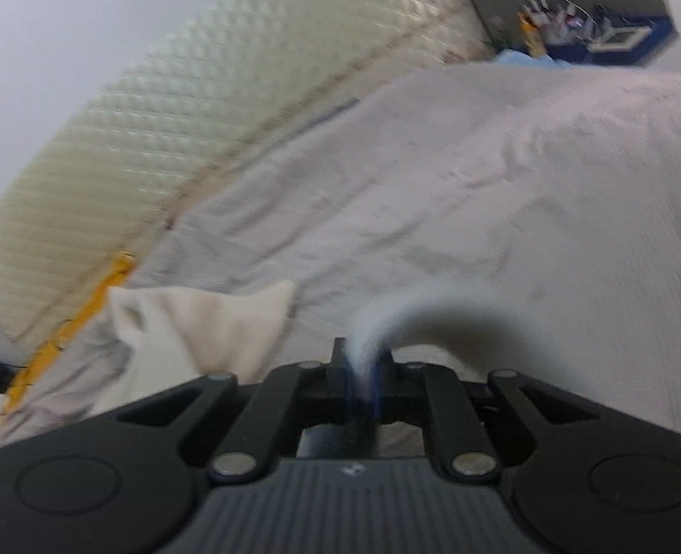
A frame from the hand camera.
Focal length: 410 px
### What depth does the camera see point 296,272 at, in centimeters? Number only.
63.1

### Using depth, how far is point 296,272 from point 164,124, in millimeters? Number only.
683

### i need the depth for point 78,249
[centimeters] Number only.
104.7

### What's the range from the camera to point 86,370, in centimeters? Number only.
77.8

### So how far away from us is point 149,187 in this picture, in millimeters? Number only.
1043

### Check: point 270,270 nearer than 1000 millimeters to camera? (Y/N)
Y

